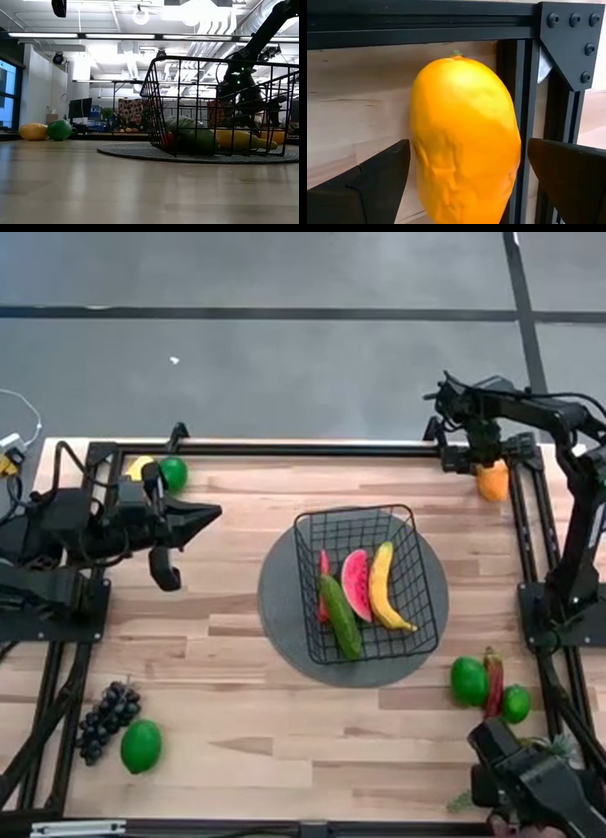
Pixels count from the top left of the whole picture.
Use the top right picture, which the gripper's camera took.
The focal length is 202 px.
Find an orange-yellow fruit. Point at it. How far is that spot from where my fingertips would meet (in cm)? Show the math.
Where the fingertips would meet: at (471, 145), depth ≈ 10.9 cm
Orange-yellow fruit: at (463, 137), depth ≈ 9.4 cm
Forward = object depth - fingertip depth = 9.4 - 10.9 = -1.5 cm
Right of the fingertips ≈ -0.5 cm
Down from the fingertips ≈ -0.7 cm
Total distance = sqrt(forward^2 + right^2 + down^2) = sqrt((-1.5)^2 + (-0.5)^2 + (-0.7)^2) = 1.7 cm
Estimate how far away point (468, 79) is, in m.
0.095
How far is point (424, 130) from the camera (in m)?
0.097
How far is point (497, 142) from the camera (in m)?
0.098
